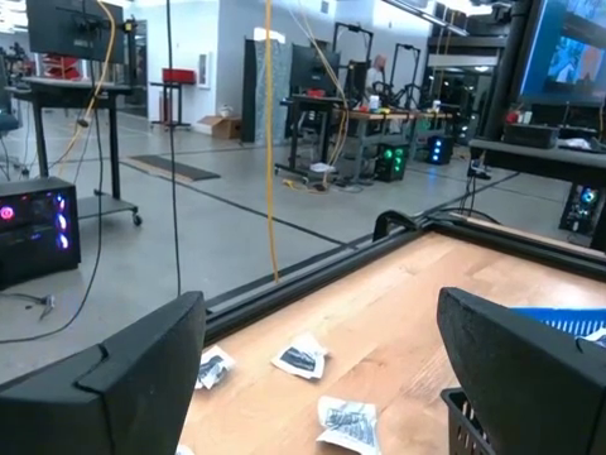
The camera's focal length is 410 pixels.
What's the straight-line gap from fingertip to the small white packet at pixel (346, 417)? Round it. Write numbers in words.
twenty-four centimetres

